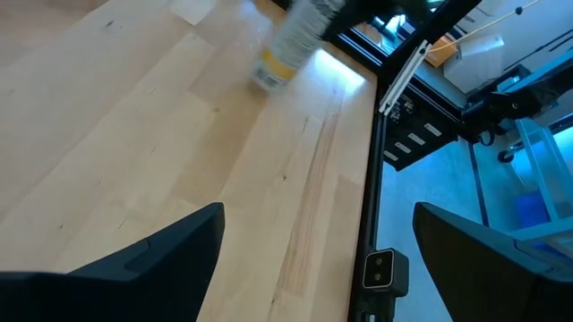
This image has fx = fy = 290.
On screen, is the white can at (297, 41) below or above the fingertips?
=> Above.
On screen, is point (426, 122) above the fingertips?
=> Yes.
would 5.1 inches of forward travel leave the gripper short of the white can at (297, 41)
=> Yes.
